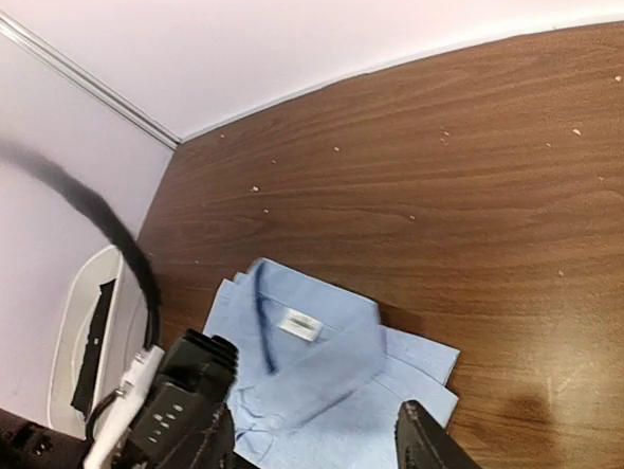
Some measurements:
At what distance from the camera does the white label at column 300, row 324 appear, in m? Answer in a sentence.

The estimated depth of the white label at column 300, row 324 from the camera is 0.349 m.

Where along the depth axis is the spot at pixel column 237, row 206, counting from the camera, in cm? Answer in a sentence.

In camera coordinates, the spot at pixel column 237, row 206 has a depth of 52.0 cm.

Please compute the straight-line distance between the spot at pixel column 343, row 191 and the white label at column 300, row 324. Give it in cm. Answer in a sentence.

Measured point to point, the spot at pixel column 343, row 191 and the white label at column 300, row 324 are 15.5 cm apart.

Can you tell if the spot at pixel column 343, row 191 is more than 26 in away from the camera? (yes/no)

no

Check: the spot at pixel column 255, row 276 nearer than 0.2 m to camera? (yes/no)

no

